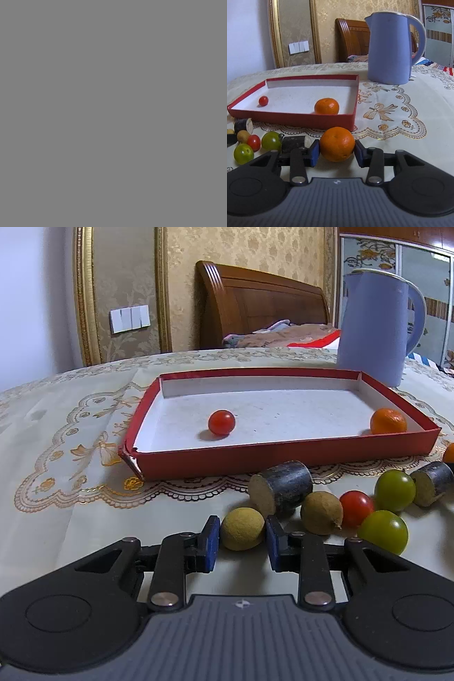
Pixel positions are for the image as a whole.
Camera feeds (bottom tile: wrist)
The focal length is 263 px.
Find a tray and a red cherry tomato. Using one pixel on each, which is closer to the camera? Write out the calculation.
Tray: at (279, 455), depth ≈ 20.6 cm
Red cherry tomato: at (222, 422), depth ≈ 25.7 cm
Depths: 20.6 < 25.7
Answer: tray
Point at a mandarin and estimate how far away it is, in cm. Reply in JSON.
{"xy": [388, 421], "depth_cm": 24.8}
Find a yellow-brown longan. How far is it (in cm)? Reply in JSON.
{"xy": [242, 533], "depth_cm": 14.1}
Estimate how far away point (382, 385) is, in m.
0.33
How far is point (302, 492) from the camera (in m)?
0.17
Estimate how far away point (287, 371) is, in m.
0.36
